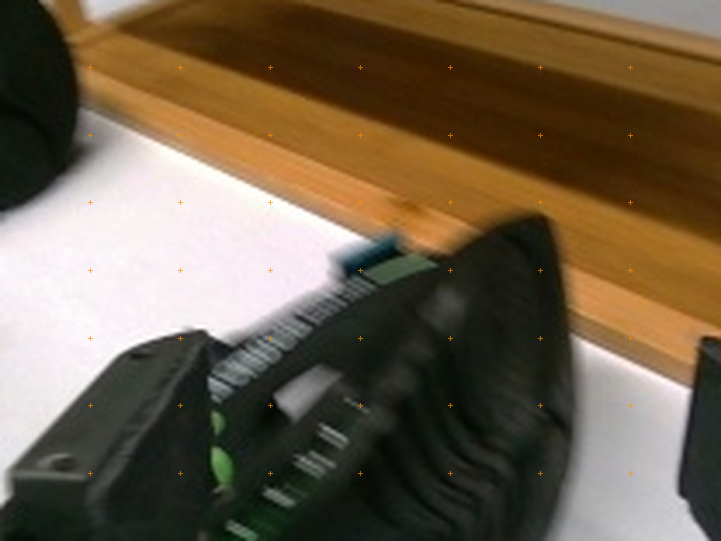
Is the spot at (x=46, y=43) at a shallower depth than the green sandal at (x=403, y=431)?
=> No.
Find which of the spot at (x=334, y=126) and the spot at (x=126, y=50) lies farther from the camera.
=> The spot at (x=126, y=50).
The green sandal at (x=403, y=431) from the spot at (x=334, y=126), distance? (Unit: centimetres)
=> 25.4 centimetres.
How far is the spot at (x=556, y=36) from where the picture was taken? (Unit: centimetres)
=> 42.4 centimetres.
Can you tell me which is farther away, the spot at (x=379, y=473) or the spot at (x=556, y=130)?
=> The spot at (x=556, y=130).
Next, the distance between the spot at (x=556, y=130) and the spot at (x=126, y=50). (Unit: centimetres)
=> 26.9 centimetres.
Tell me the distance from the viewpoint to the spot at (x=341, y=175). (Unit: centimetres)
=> 32.7 centimetres.
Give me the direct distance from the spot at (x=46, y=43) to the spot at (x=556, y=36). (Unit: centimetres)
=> 26.1 centimetres.
